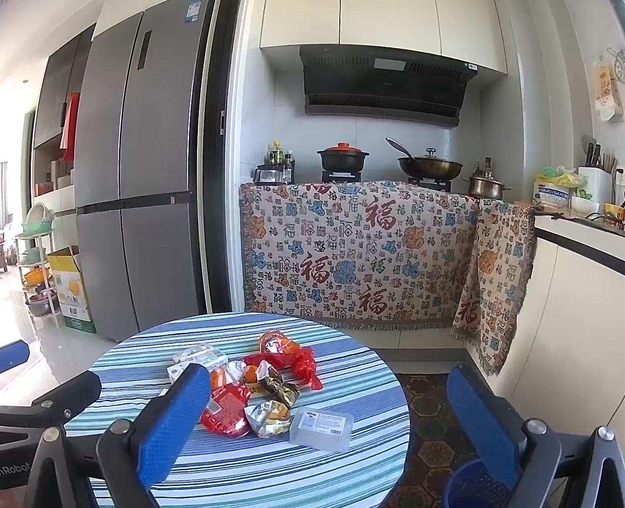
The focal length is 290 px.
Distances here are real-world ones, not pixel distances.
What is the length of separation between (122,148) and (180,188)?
0.436 metres

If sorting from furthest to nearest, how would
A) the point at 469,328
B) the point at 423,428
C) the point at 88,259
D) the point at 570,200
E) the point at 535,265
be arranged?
the point at 88,259 > the point at 469,328 > the point at 423,428 > the point at 535,265 > the point at 570,200

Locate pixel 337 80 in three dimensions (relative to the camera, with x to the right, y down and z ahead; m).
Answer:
(0.127, -0.985, 1.406)

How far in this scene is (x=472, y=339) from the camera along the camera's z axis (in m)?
1.067

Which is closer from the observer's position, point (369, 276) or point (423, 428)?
point (423, 428)

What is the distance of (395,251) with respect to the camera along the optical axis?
1.103 metres

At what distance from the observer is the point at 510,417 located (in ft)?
0.206

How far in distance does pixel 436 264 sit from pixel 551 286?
1.693ft

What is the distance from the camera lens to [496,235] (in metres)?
0.902

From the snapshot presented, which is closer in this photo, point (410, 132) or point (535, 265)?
point (535, 265)

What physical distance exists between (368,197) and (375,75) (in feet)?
2.786

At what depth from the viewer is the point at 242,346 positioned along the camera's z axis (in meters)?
0.632

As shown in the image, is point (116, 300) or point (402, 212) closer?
point (402, 212)

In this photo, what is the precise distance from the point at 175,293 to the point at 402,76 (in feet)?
5.384

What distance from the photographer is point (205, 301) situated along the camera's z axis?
123.1 cm

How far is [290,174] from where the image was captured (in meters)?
1.490

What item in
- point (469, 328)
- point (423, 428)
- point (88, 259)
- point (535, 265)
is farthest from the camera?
point (88, 259)

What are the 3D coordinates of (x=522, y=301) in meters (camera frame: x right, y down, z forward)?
(0.707, 0.147, 0.771)

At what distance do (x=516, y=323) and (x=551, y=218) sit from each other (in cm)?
40.3

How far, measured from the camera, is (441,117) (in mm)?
1483

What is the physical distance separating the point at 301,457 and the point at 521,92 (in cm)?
158.6

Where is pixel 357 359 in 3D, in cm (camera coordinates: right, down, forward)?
(9.7, 22.7, 58.4)

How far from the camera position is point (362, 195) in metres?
1.066
